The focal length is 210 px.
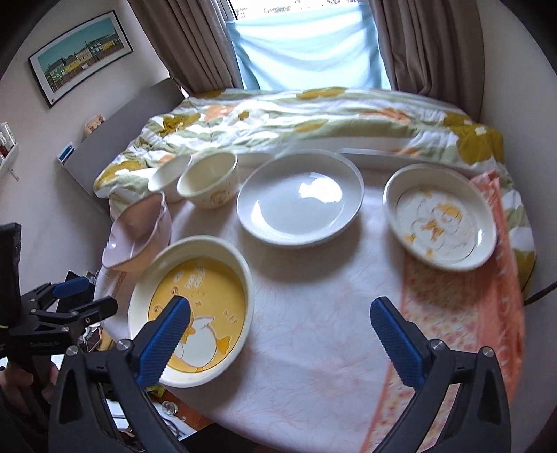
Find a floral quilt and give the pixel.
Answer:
(296, 118)

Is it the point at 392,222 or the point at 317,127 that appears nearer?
the point at 392,222

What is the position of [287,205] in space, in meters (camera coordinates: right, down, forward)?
(0.012, -0.050, 0.318)

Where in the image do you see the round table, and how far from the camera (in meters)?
[313,348], 0.197 meters

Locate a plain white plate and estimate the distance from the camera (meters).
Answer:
(299, 199), 0.318 meters

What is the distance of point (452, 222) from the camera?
22.6 centimetres

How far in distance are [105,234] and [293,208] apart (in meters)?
1.33

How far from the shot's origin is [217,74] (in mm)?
1168

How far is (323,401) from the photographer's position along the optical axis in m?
0.16

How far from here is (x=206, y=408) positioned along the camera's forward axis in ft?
0.58

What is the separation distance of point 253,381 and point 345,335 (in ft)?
0.35

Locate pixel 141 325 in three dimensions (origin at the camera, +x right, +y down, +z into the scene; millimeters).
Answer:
(-190, 119, 234)

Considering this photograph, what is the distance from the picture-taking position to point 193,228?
13.48 inches

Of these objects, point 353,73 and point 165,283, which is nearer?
point 165,283

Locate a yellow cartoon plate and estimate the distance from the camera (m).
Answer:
[195,310], 0.247 m

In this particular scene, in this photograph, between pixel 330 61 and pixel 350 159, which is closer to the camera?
pixel 350 159

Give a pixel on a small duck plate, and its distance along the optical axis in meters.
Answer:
(440, 218), 0.235 meters

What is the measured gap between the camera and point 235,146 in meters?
0.84

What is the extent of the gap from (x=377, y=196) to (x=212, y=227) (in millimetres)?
258

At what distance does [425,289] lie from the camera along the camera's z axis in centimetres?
19.5

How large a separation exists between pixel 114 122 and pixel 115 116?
0.05m

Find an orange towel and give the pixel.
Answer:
(463,314)

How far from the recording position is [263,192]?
1.115 feet
